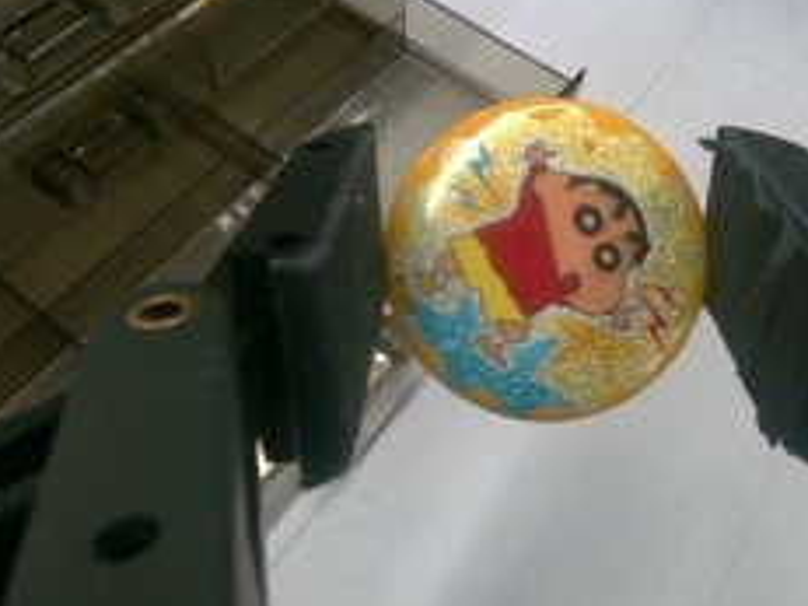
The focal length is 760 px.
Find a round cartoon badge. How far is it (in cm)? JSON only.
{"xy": [547, 222], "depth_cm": 9.9}
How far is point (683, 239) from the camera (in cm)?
10.3
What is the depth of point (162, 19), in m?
0.176
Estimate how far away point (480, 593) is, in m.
0.176
